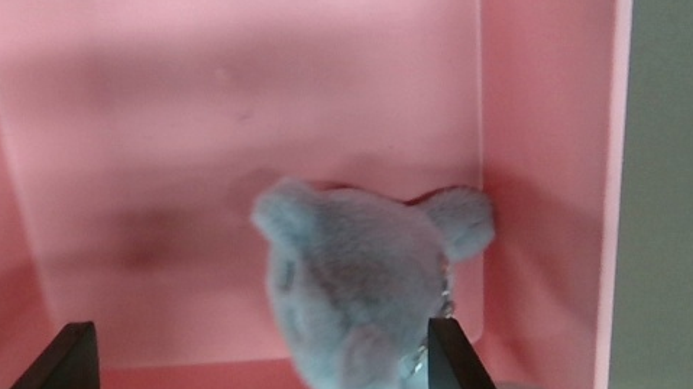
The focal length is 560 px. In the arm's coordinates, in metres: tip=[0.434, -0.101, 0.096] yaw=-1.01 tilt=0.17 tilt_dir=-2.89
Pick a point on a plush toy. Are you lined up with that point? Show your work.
Plush toy: at (359, 272)
Spot straight below the gripper: (276, 247)
Offset right in the image ≈ 0.030 m
Offset up in the image ≈ -0.001 m
Image right, in the arm's axes = (cos(yaw), sin(yaw)) = (cos(-1.01), sin(-1.01)) = (0.532, -0.847)
Image up, in the arm's axes = (-sin(yaw), cos(yaw)) = (0.847, 0.532)
Move = offset right × image right + offset up × image up = 0.030 × (0.532, -0.847) + (-0.001) × (0.847, 0.532) = (0.015, -0.026) m
Target = tip + move = (0.434, -0.101) + (0.015, -0.026) = (0.449, -0.127) m
Length of the move = √(0.015² + (-0.026)²) = 0.030 m
Lined up (within 0.02 m)? 0.030 ≥ 0.02, so no
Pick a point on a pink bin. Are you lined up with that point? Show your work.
Pink bin: at (130, 0)
Spot straight below the gripper: (276, 247)
Offset right in the image ≈ -0.063 m
Offset up in the image ≈ 0.090 m
Image right, in the arm's axes = (cos(yaw), sin(yaw)) = (cos(-1.01), sin(-1.01)) = (0.532, -0.847)
Image up, in the arm's axes = (-sin(yaw), cos(yaw)) = (0.847, 0.532)
Move = offset right × image right + offset up × image up = -0.063 × (0.532, -0.847) + 0.090 × (0.847, 0.532) = (0.043, 0.101) m
Target = tip + move = (0.434, -0.101) + (0.043, 0.101) = (0.477, 0.000) m
Length of the move = √(0.043² + 0.101²) = 0.110 m
Lined up (within 0.02 m)? 0.110 ≥ 0.02, so no
